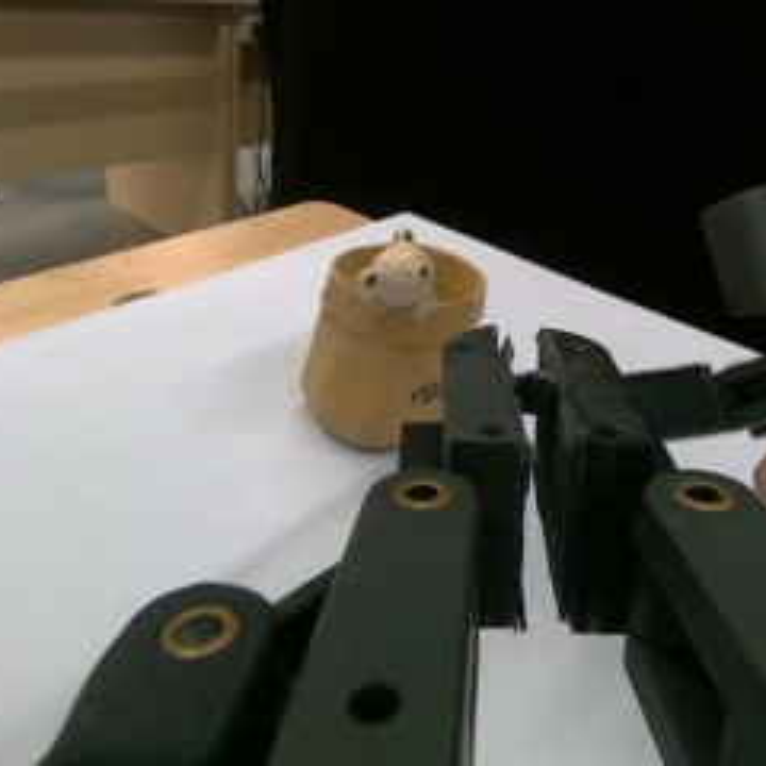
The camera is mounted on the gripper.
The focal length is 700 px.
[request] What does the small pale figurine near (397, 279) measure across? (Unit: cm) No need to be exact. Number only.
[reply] 3
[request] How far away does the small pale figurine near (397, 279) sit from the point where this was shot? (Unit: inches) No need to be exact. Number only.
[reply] 11
